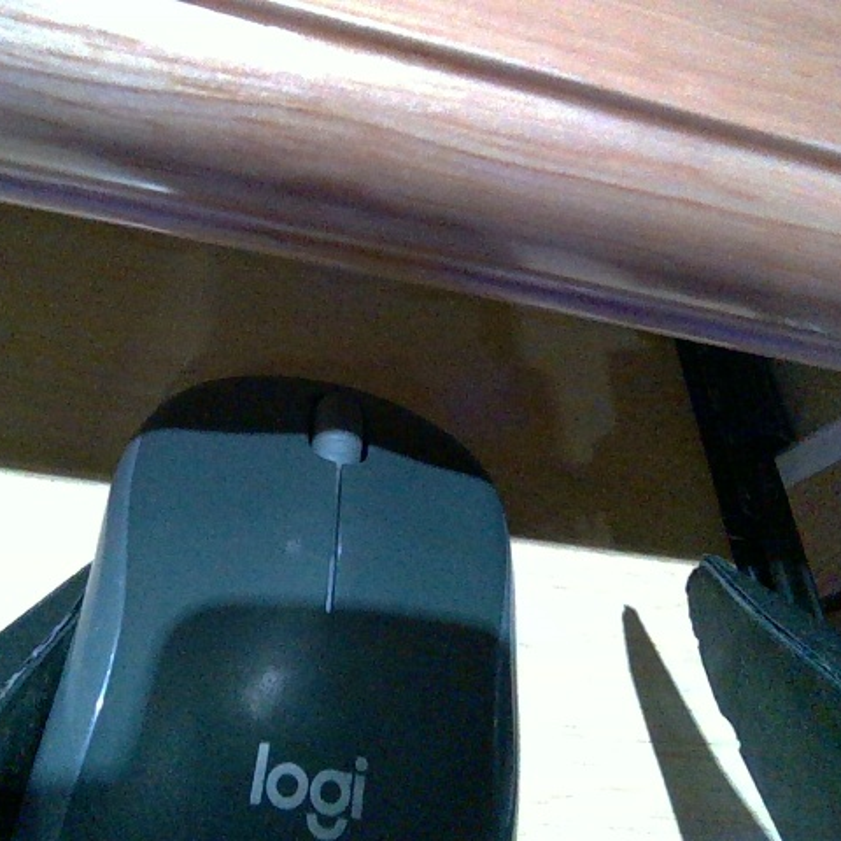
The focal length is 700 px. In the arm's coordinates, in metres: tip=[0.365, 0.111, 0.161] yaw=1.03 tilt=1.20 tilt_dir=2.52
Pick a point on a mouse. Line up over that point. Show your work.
Mouse: pixel (296, 650)
Going straight down, the gripper lands at: (397, 585)
Gap right in the picture: about -0.015 m
Gap up in the picture: about -0.015 m
Picture right, in the arm's axes = (cos(yaw), sin(yaw)) = (cos(1.03), sin(1.03)) = (0.515, 0.857)
Picture up, in the arm's axes = (-sin(yaw), cos(yaw)) = (-0.857, 0.515)
Move = gap right * picture right + gap up * picture up = -0.015 * (0.515, 0.857) + (-0.015) * (-0.857, 0.515) = (0.005, -0.021) m
New position = tip + move = (0.365, 0.111) + (0.005, -0.021) = (0.370, 0.090) m
Distance to move = sqrt(0.005^2 + (-0.021)^2) = 0.022 m
Already lined up (within 0.02 m)? 0.022 >= 0.02, so no
